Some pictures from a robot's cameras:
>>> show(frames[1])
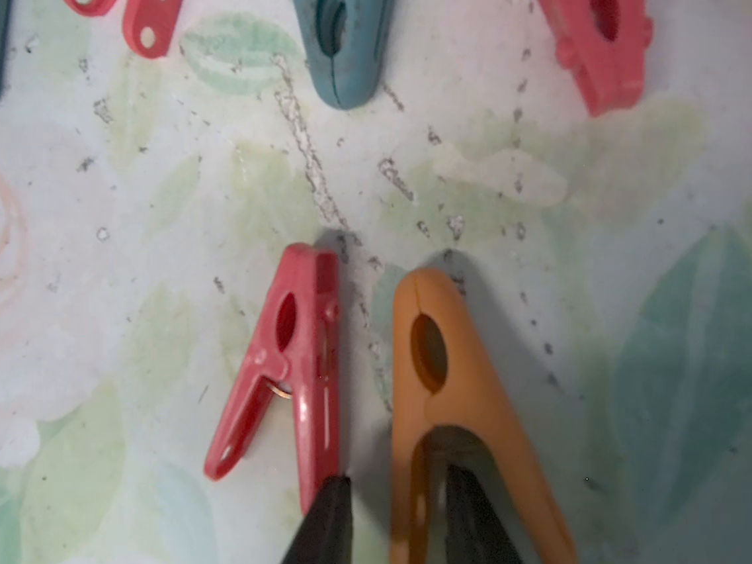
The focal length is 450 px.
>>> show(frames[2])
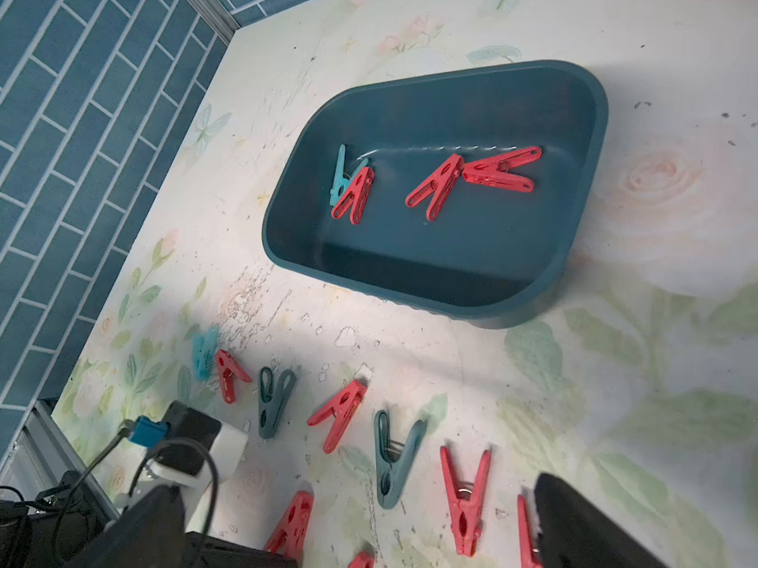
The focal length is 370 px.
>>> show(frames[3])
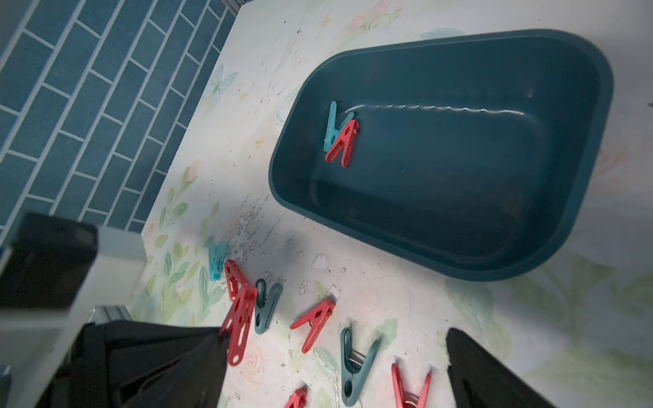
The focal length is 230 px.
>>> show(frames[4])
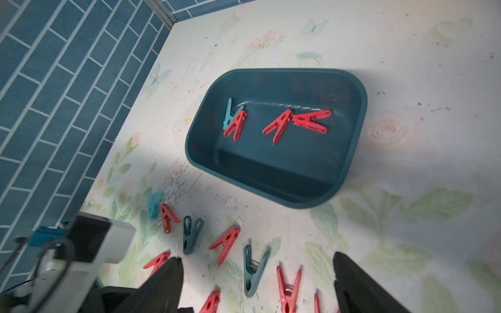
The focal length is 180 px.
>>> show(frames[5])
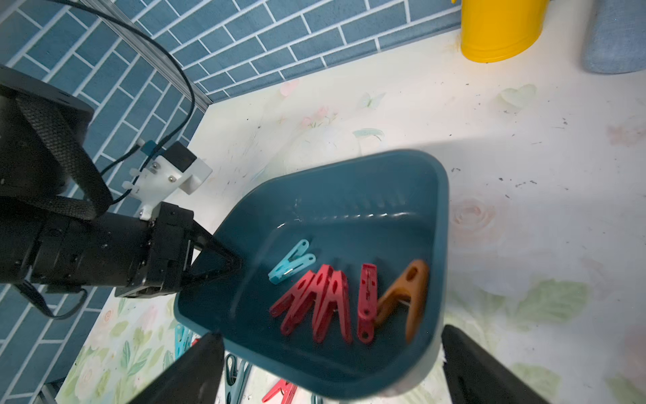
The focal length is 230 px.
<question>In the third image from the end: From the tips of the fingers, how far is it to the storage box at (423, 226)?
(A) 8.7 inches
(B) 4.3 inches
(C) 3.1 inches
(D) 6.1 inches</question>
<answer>D</answer>
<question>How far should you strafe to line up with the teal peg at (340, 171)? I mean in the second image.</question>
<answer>left 0.4 inches</answer>
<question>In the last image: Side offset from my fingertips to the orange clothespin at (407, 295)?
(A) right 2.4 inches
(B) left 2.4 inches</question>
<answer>A</answer>
